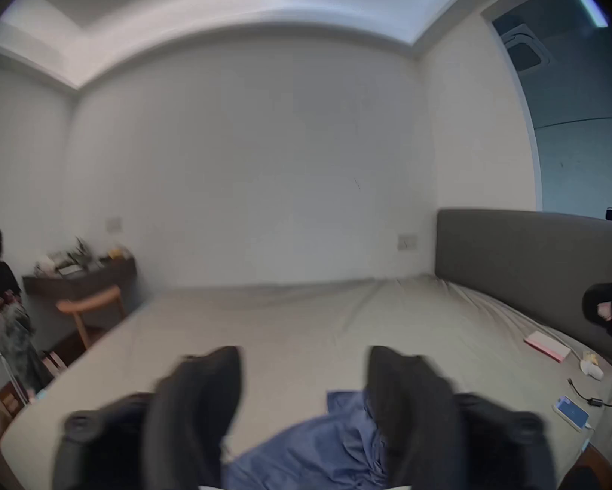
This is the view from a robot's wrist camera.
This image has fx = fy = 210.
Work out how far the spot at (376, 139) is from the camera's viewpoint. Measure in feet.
4.3
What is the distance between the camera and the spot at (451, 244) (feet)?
4.1
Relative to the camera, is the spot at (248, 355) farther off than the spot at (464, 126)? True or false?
False
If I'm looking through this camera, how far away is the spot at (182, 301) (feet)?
3.5
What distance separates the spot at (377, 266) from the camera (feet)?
4.7
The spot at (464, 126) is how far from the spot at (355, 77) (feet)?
2.8
